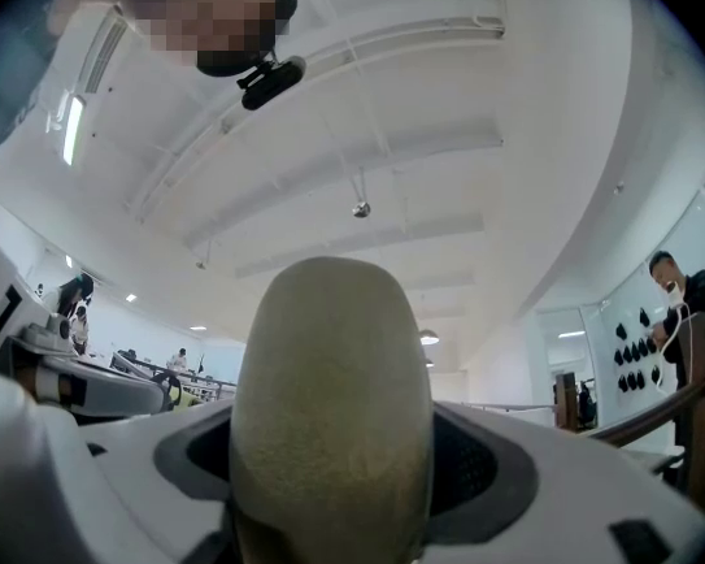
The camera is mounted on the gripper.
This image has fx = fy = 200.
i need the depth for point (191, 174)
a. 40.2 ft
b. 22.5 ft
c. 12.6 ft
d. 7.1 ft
d
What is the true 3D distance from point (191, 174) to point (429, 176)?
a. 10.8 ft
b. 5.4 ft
a
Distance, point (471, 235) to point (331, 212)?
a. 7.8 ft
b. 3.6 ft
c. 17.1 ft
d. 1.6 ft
a
